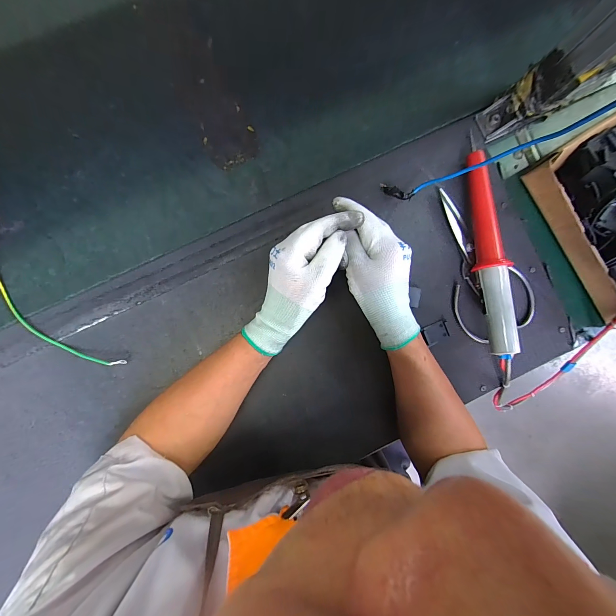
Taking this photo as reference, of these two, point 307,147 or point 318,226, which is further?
point 307,147

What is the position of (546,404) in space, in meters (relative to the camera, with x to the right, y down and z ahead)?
(0.974, 0.395, 1.174)

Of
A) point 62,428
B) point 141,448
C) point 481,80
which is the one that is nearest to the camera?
point 141,448

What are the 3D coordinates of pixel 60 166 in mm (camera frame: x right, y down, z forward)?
(-314, -179, 364)

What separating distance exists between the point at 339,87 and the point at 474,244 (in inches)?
10.83

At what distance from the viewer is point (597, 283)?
356mm

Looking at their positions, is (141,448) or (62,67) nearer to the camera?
(141,448)

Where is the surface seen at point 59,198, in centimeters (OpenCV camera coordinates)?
(-31.4, -13.8, 36.2)

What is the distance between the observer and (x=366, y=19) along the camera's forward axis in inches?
15.44

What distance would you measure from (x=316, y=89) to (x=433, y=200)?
0.706 feet

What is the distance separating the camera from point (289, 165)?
1.216ft

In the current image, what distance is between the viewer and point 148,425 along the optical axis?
11.76 inches

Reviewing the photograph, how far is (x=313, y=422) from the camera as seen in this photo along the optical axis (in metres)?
0.365

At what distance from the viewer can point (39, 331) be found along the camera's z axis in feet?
1.149

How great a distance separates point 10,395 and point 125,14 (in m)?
0.504

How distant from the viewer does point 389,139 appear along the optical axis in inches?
14.91

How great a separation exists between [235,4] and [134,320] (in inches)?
17.06

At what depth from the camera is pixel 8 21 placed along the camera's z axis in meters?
0.364

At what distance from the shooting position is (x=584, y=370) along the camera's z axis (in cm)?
125.3

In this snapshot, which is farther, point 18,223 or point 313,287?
point 18,223

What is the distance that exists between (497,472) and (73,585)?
1.144 feet

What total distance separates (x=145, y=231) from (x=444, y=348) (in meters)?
0.413

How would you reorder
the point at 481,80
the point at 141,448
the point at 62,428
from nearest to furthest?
the point at 141,448
the point at 62,428
the point at 481,80
